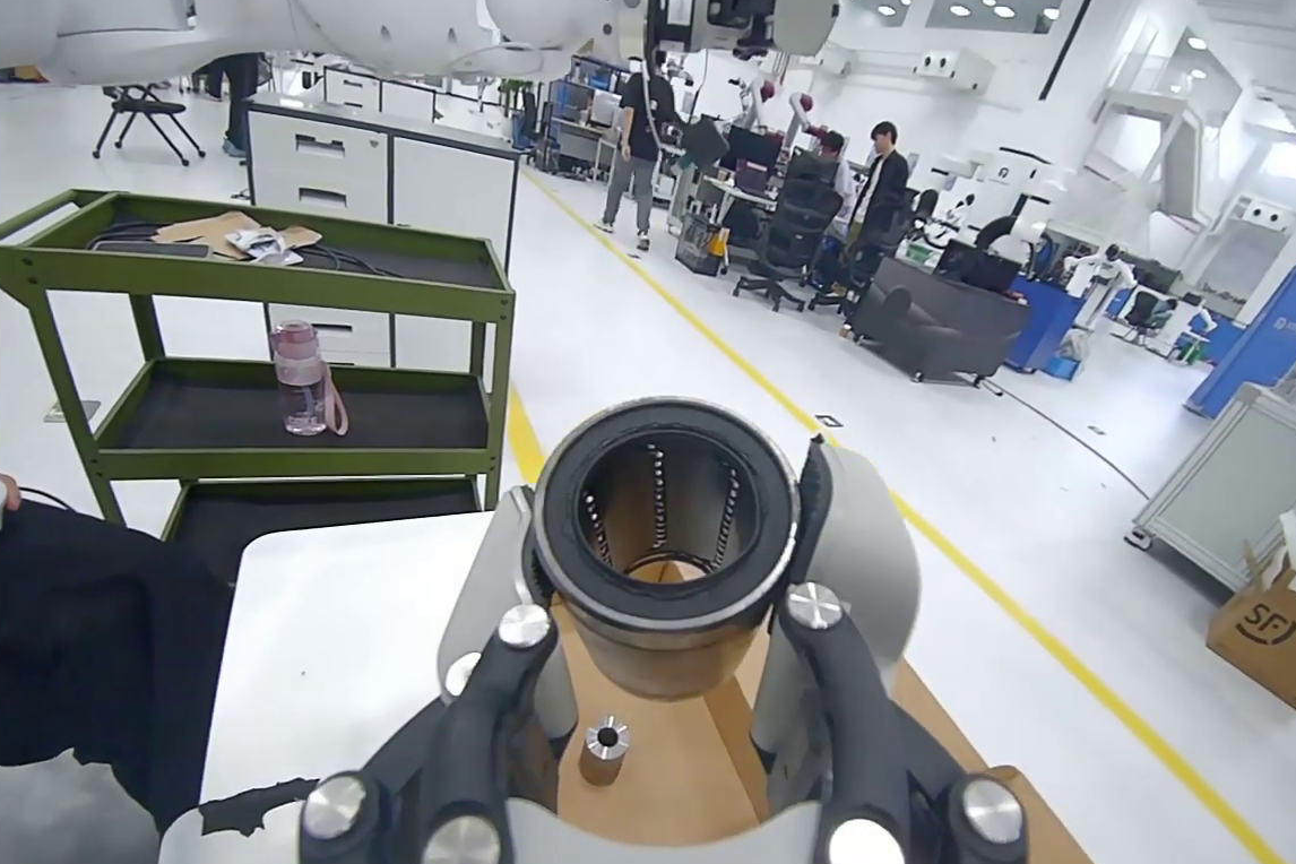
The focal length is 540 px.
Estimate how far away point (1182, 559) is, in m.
2.24
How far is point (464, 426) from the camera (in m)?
1.17
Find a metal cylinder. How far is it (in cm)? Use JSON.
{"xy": [608, 740], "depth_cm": 45.8}
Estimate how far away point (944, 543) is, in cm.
193.9
